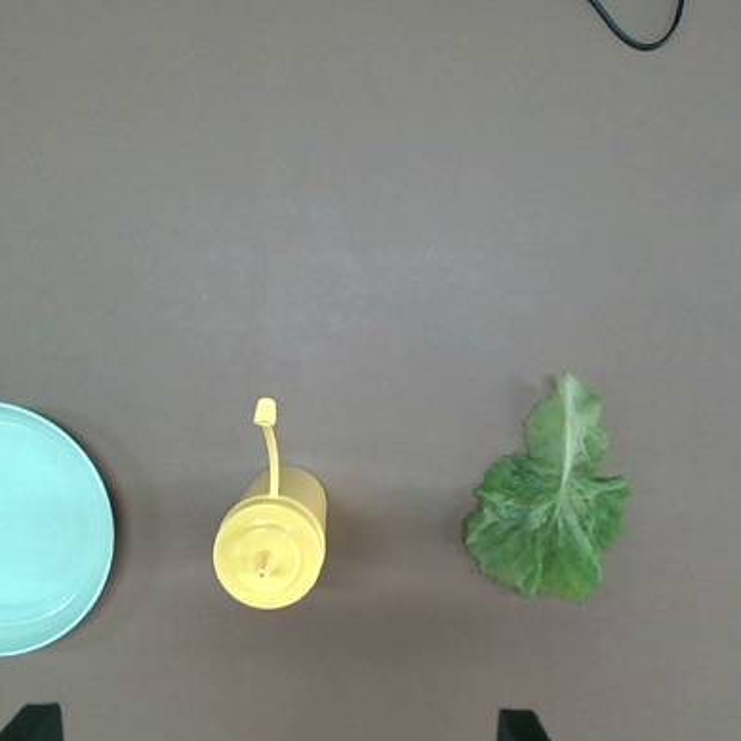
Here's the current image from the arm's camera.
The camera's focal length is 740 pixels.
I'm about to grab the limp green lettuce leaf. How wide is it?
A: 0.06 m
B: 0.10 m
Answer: B
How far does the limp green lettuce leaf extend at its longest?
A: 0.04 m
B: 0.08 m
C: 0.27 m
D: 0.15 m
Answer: D
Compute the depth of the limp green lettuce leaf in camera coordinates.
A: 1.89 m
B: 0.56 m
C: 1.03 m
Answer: B
